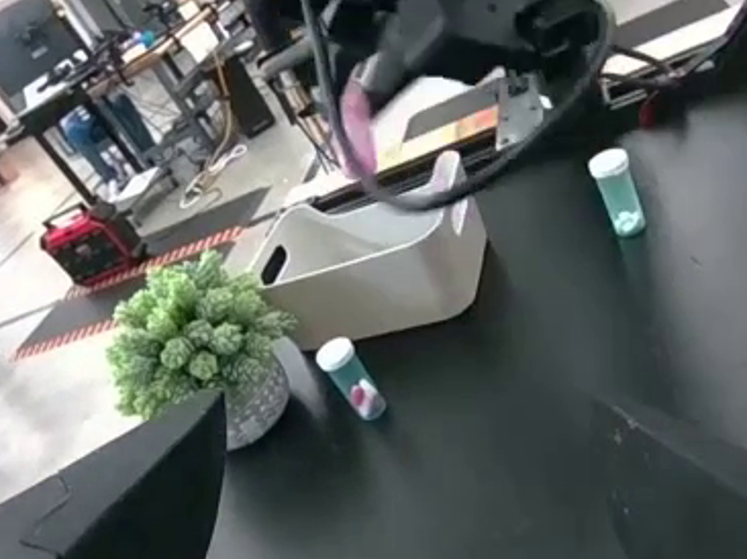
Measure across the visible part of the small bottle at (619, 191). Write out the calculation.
True span ≈ 6.7 cm
Edge pixels: (603, 151), (637, 234)
Span in the image = √((637 − 603)² + (234 − 151)²) = 90 px
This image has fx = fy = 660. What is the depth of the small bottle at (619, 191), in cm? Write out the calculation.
Depth = focal length × true span / span in the image = 660 × 6.7 / 90 = 49.1 cm
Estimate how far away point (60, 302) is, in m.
3.739
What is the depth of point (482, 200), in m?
0.640
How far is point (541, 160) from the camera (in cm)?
64.2
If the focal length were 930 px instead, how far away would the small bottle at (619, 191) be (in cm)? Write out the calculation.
Depth = focal length × true span / span in the image = 930 × 6.7 / 90 = 69.2 cm
